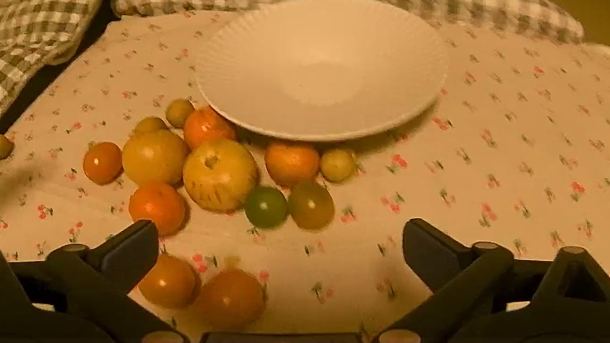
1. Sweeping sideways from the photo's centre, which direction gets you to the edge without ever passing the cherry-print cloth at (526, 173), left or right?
left
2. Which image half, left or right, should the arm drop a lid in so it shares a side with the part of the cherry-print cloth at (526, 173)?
right
